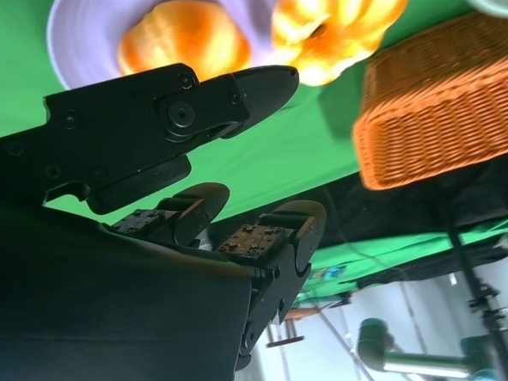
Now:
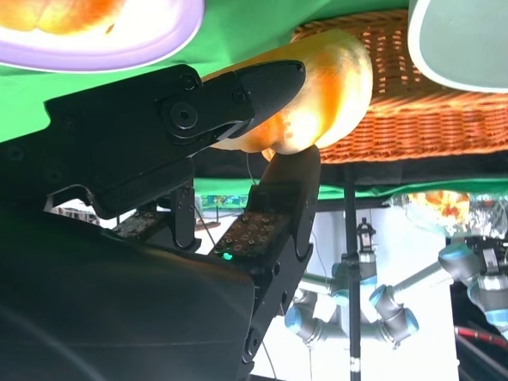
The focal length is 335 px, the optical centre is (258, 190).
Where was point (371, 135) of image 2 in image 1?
[458, 142]
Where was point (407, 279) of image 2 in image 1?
out of view
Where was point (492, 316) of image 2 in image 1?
out of view
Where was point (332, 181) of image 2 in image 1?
[429, 227]
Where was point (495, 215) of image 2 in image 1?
out of view
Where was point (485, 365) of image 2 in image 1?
out of view
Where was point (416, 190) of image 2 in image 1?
out of view
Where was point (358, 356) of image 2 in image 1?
out of view
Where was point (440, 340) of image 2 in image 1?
out of view
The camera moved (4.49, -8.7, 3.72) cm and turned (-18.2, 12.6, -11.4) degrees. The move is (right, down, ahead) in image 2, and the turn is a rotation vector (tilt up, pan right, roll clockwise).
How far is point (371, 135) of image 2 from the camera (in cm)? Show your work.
Match in image 1: (458, 142)
Lens distortion: small
Without the rotation = (458, 142) rotated by (18.2, -12.6, 11.4) degrees = (395, 70)
Parallax in y = 70 - 135 = -65 px
Pixels from centre = 70 - 190 = -120 px
Depth = (focal length · move down - pixels from centre · move ahead) / parallax = (335 · (-8.7) - (-120) · 3.72) / (-65) = (-2914.5 - (-446.4)) / (-65) = -2468.1 / (-65) = 38.0 cm
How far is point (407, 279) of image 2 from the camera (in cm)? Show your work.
Match in image 1: out of view, so can't triangulate
Depth ≈ 152.0 cm
